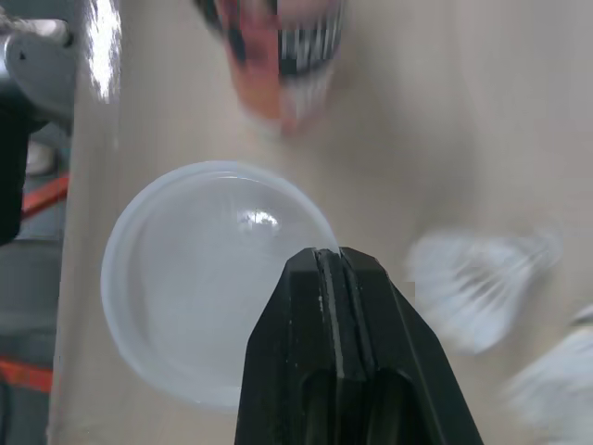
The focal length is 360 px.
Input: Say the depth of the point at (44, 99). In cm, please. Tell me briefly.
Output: Looks like 37.3 cm.
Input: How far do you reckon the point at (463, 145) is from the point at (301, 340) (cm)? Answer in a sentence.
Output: It's about 20.7 cm.
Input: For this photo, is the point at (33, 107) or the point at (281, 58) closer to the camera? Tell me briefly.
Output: Should be the point at (281, 58).
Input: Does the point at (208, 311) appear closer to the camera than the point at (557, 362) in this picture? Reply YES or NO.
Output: YES.
